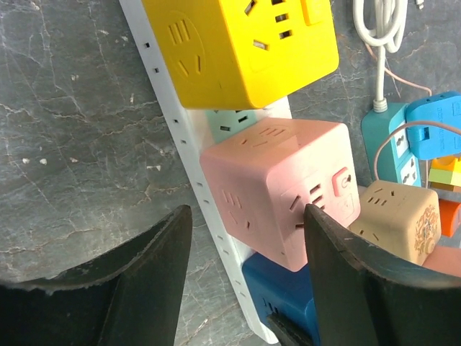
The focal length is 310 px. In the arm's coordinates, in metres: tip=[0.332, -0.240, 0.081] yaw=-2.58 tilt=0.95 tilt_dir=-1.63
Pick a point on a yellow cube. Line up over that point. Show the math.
Yellow cube: at (248, 50)
Where the gripper would land: (246, 212)
Error right in the image ~ -0.014 m
Error up in the image ~ 0.069 m
Image right, in the arm's axes = (cos(yaw), sin(yaw)) = (cos(-2.58), sin(-2.58)) = (-0.846, -0.533)
Image up, in the arm's axes = (-sin(yaw), cos(yaw)) = (0.533, -0.846)
Move = error right * image right + error up * image up = -0.014 * (-0.846, -0.533) + 0.069 * (0.533, -0.846) = (0.049, -0.051) m
Goal = tip + move = (0.332, -0.240) + (0.049, -0.051) = (0.381, -0.291) m
Distance to move = sqrt(0.049**2 + (-0.051)**2) = 0.071 m
Already lined up (within 0.02 m)? 0.071 >= 0.02, so no
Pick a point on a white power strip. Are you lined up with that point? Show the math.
White power strip: at (187, 122)
Where the gripper would land: (246, 212)
Error right in the image ~ -0.008 m
Error up in the image ~ 0.043 m
Image right, in the arm's axes = (cos(yaw), sin(yaw)) = (cos(-2.58), sin(-2.58)) = (-0.846, -0.533)
Image up, in the arm's axes = (-sin(yaw), cos(yaw)) = (0.533, -0.846)
Move = error right * image right + error up * image up = -0.008 * (-0.846, -0.533) + 0.043 * (0.533, -0.846) = (0.030, -0.032) m
Goal = tip + move = (0.332, -0.240) + (0.030, -0.032) = (0.362, -0.272) m
Distance to move = sqrt(0.030**2 + (-0.032)**2) = 0.044 m
Lined up (within 0.02 m)? 0.044 >= 0.02, so no
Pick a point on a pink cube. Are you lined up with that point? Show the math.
Pink cube: at (278, 169)
Where the gripper would land: (246, 212)
Error right in the image ~ 0.004 m
Error up in the image ~ 0.023 m
Image right, in the arm's axes = (cos(yaw), sin(yaw)) = (cos(-2.58), sin(-2.58)) = (-0.846, -0.533)
Image up, in the arm's axes = (-sin(yaw), cos(yaw)) = (0.533, -0.846)
Move = error right * image right + error up * image up = 0.004 * (-0.846, -0.533) + 0.023 * (0.533, -0.846) = (0.009, -0.022) m
Goal = tip + move = (0.332, -0.240) + (0.009, -0.022) = (0.341, -0.262) m
Distance to move = sqrt(0.009**2 + (-0.022)**2) = 0.024 m
Lined up (within 0.02 m)? 0.024 >= 0.02, so no
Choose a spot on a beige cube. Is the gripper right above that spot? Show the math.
Beige cube: at (397, 223)
Where the gripper would land: (246, 212)
Error right in the image ~ 0.148 m
Error up in the image ~ -0.035 m
Image right, in the arm's axes = (cos(yaw), sin(yaw)) = (cos(-2.58), sin(-2.58)) = (-0.846, -0.533)
Image up, in the arm's axes = (-sin(yaw), cos(yaw)) = (0.533, -0.846)
Move = error right * image right + error up * image up = 0.148 * (-0.846, -0.533) + (-0.035) * (0.533, -0.846) = (-0.144, -0.049) m
Goal = tip + move = (0.332, -0.240) + (-0.144, -0.049) = (0.188, -0.289) m
Distance to move = sqrt((-0.144)**2 + (-0.049)**2) = 0.152 m
Lined up (within 0.02 m)? 0.152 >= 0.02, so no
